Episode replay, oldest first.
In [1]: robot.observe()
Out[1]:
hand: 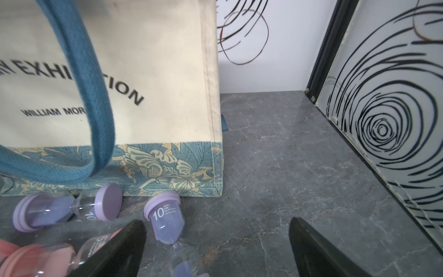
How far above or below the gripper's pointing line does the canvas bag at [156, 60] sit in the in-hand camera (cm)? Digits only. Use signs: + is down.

-8.4

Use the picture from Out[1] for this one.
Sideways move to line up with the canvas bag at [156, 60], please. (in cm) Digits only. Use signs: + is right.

-5.1

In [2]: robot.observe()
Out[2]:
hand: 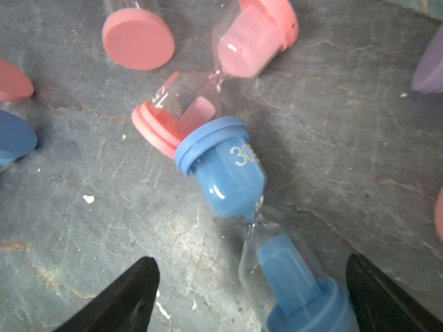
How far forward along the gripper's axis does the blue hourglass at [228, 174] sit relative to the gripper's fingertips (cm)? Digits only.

2.1

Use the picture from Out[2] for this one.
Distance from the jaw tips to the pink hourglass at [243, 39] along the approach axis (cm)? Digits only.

6.7

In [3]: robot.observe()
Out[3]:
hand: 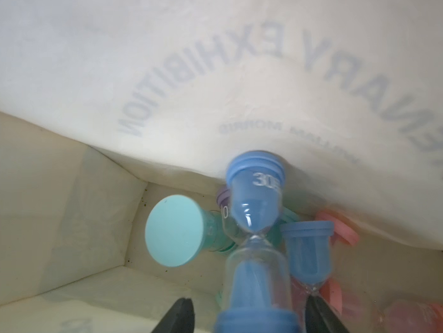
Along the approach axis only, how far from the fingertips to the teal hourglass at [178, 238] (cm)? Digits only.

4.4

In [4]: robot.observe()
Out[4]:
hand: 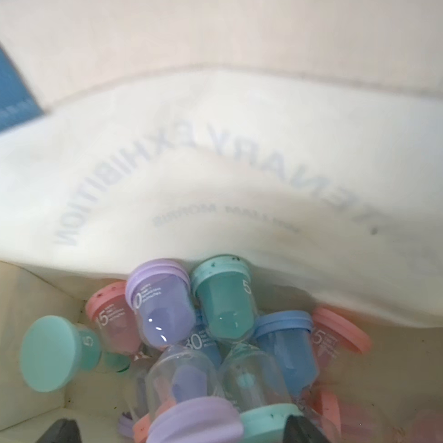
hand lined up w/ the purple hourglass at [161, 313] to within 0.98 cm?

no

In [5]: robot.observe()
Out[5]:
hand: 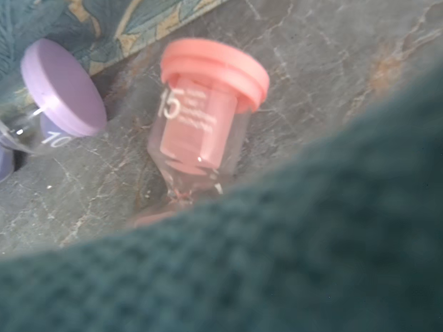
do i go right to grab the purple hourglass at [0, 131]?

no

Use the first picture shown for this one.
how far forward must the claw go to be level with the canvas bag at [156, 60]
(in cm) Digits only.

7.6

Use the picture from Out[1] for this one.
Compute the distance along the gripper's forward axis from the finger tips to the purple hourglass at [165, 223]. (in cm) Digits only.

5.0

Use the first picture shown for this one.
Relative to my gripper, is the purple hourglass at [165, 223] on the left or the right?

left

